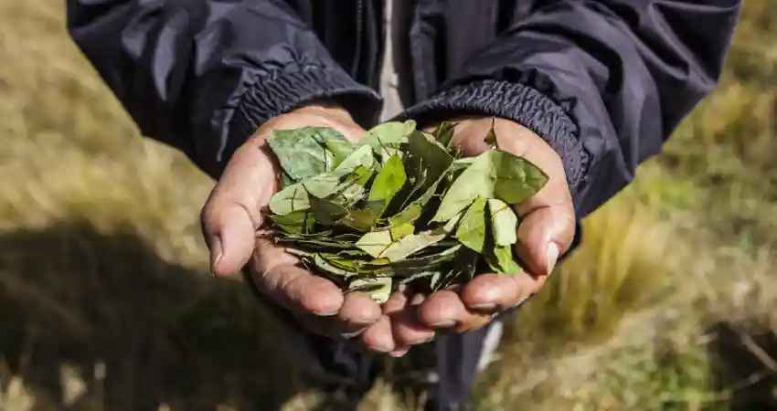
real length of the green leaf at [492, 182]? approx. 6.2 cm
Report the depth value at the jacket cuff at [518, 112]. approx. 66.6 cm
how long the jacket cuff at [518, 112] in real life approx. 9.0 cm
